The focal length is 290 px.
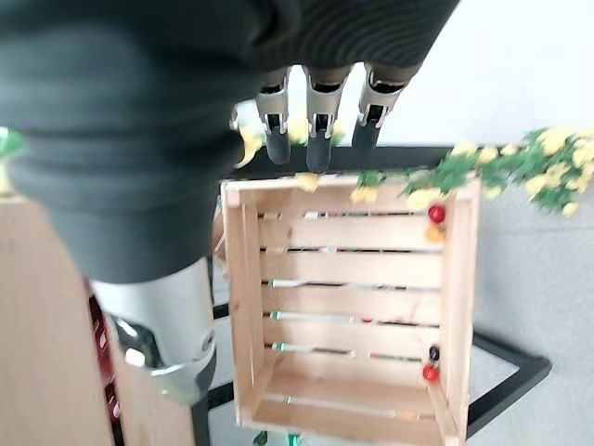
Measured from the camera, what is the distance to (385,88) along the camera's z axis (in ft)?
0.384

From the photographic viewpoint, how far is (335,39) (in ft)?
0.215

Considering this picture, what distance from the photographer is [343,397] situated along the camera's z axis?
52.2cm

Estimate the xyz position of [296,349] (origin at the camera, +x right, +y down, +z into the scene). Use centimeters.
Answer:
(2.7, 21.8, 57.0)

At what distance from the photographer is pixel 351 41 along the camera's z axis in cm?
6.7

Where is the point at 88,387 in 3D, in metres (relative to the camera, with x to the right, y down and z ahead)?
(-0.095, 0.074, 0.144)

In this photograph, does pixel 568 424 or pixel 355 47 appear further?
pixel 568 424

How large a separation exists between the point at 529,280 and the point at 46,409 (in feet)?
2.738

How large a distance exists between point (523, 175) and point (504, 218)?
13.66 inches

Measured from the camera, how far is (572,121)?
0.565m

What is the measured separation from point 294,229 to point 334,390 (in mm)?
303

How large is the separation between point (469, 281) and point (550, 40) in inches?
22.64

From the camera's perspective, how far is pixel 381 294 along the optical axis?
1.764 ft

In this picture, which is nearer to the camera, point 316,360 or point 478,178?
point 478,178

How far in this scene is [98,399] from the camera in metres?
0.149

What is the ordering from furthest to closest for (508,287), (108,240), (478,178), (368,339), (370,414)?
1. (508,287)
2. (368,339)
3. (370,414)
4. (478,178)
5. (108,240)

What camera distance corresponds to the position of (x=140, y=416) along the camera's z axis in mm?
172

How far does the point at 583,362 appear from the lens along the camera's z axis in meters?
0.570

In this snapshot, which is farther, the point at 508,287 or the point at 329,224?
the point at 508,287

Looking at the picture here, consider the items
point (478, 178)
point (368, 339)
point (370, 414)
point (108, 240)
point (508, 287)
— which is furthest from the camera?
point (508, 287)

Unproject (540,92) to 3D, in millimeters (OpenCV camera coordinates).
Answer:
(540, -303, 611)

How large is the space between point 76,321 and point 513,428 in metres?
0.946

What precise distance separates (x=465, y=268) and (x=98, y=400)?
0.444 m
